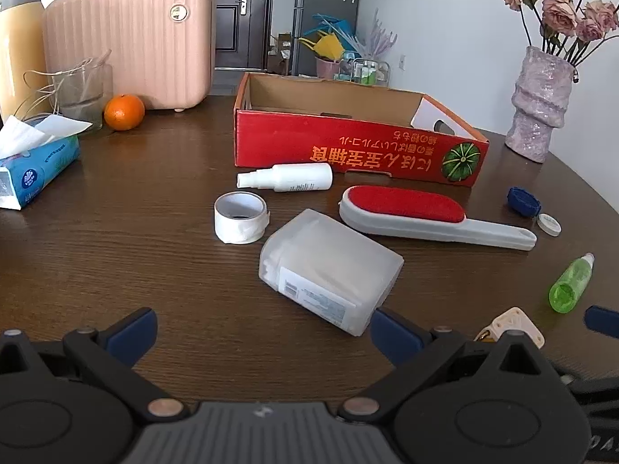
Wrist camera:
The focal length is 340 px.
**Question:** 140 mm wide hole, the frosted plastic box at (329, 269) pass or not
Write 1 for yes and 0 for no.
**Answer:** 1

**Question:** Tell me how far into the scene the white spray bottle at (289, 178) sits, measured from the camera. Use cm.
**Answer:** About 33.2 cm.

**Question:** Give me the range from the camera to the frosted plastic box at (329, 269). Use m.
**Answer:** About 0.207 m.

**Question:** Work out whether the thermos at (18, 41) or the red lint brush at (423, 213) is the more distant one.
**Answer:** The thermos.

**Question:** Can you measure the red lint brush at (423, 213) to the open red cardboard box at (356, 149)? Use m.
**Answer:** About 0.121 m.

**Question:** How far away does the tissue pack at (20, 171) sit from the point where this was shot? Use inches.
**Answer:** About 11.2 in.

